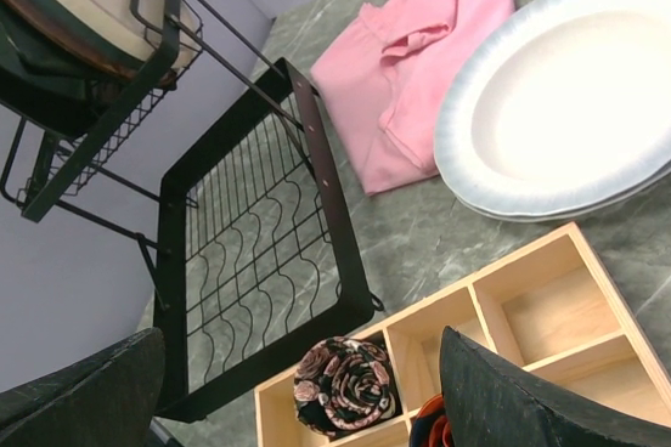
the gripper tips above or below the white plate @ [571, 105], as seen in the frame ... below
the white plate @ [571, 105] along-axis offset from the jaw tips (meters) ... 0.269
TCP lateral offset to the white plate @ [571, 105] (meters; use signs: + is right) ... 0.206
